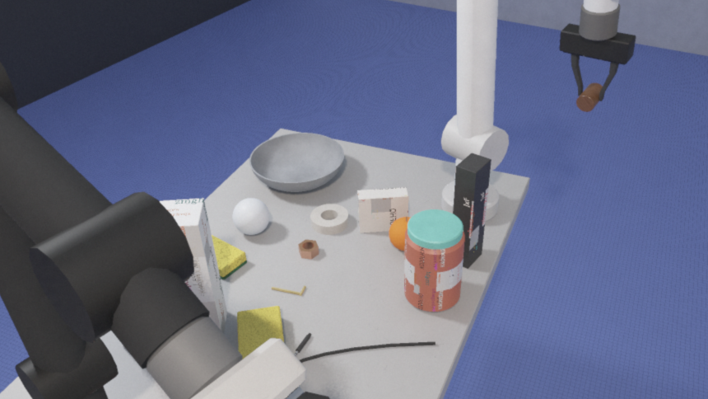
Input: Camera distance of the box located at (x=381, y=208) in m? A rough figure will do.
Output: 1.2 metres.
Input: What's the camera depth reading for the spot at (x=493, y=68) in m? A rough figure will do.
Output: 1.1 metres.
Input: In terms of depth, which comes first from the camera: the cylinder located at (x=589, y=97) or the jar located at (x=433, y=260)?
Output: The jar.
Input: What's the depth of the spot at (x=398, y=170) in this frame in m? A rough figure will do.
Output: 1.4 metres.
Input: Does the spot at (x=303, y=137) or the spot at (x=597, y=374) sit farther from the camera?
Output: The spot at (x=597, y=374).
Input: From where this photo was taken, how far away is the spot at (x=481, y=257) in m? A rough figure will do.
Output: 1.1 metres.
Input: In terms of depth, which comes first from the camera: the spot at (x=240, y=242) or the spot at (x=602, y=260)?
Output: The spot at (x=240, y=242).
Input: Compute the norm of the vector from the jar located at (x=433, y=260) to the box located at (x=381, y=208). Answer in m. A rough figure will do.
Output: 0.2 metres.
